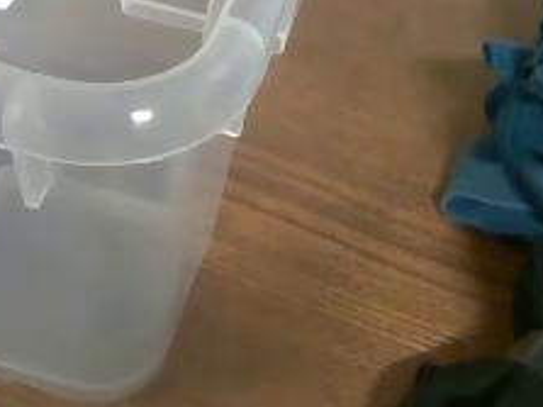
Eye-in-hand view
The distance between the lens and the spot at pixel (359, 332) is 26 cm.
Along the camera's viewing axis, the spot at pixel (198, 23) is 35 cm out.
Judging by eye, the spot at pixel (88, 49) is 33 cm from the camera.
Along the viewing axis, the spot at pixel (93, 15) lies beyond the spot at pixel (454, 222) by 5 cm.
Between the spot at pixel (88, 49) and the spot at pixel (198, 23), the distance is 5 cm.
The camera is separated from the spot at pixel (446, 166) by 31 cm.
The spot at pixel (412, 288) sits 27 cm from the camera.
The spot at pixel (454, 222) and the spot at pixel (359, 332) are 6 cm apart.
